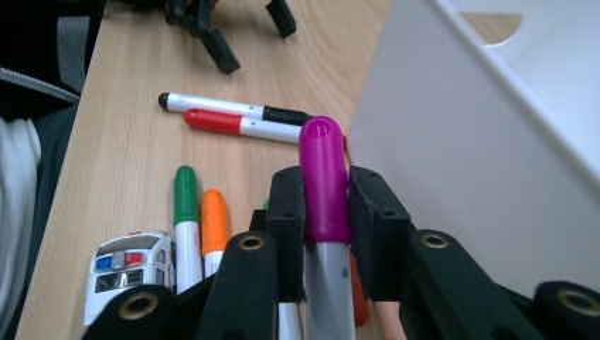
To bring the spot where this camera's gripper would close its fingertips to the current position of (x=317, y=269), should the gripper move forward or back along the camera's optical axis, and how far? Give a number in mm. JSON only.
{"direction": "back", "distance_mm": 23}

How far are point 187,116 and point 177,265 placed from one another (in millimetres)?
121

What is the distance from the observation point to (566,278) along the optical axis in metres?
0.09

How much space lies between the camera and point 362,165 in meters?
0.23

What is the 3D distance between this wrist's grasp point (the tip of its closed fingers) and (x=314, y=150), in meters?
0.01

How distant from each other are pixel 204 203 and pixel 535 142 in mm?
179

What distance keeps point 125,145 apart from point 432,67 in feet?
0.73

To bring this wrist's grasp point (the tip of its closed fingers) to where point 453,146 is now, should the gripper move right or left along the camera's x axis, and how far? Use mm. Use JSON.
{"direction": "right", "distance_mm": 56}

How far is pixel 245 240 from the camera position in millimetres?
70

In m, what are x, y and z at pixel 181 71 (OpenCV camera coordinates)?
(-0.114, -0.096, 0.298)

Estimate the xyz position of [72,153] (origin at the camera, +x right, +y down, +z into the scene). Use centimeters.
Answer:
(-16.9, -1.2, 22.8)

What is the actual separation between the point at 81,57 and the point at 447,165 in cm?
51.3

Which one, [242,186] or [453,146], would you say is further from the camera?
[242,186]

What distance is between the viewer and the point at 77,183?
214mm

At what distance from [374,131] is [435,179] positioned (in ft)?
0.22

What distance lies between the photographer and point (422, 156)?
0.497 feet

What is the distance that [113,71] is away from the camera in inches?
11.19

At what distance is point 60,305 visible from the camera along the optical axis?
171 mm

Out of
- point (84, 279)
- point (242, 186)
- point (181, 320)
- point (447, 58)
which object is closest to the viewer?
point (181, 320)

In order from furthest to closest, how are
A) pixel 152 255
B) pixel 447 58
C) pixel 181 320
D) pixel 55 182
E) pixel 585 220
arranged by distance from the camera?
pixel 55 182
pixel 152 255
pixel 447 58
pixel 585 220
pixel 181 320

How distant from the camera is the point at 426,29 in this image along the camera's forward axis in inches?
5.35

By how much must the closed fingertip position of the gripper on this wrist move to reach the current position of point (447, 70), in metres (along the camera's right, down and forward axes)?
(0.052, -0.048, 0.013)

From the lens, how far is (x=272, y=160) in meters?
0.25

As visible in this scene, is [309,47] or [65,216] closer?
[65,216]

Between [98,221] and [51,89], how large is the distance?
0.21 metres

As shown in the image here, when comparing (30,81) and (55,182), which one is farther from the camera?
(30,81)

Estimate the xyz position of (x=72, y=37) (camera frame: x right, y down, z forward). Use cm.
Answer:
(-31.1, -18.2, 41.9)
